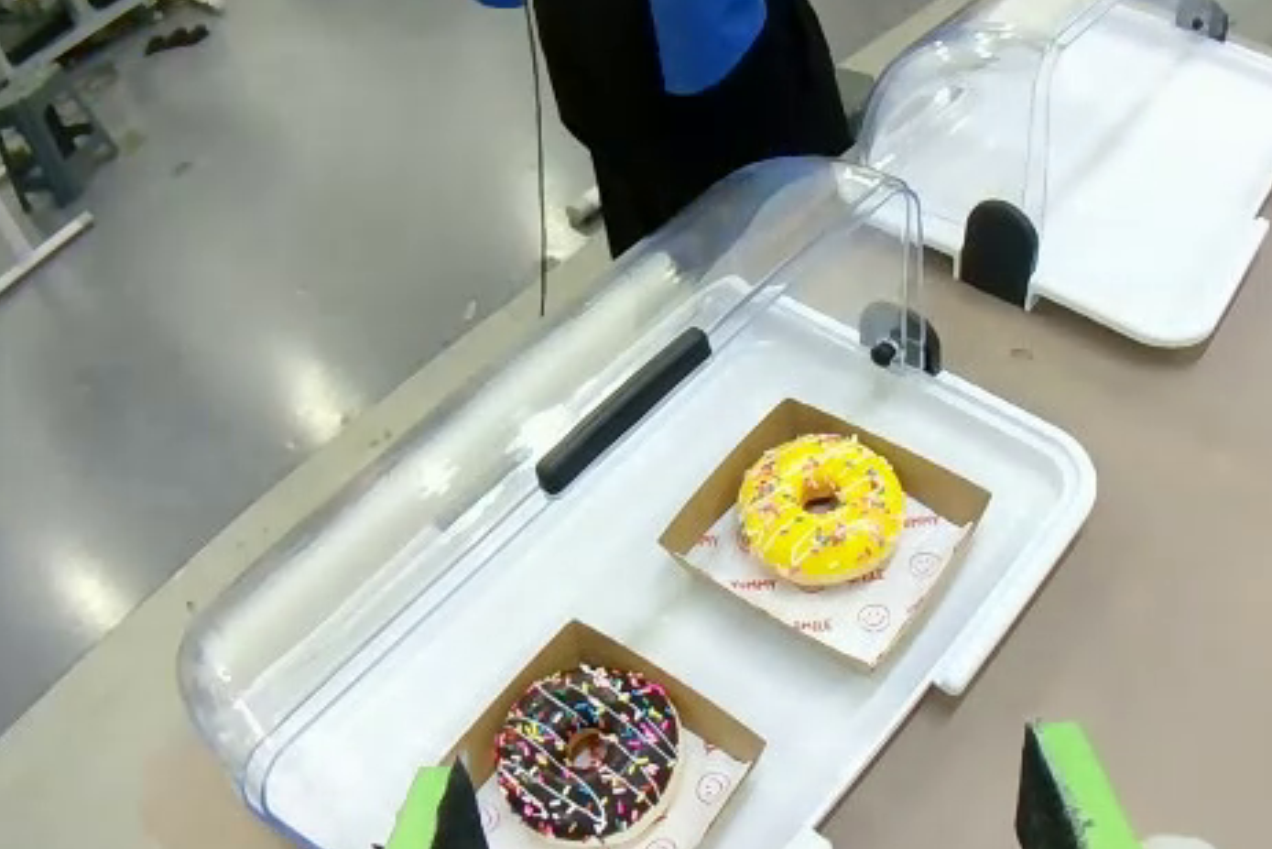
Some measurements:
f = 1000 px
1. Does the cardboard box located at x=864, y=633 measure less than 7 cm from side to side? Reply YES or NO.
NO.
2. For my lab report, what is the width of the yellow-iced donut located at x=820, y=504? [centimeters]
9.0 cm.
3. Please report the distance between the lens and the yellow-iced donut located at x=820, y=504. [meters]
0.558 m.
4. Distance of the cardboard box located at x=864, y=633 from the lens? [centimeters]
52.4 cm.
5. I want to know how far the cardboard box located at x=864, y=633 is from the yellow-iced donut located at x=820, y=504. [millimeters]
79 mm.
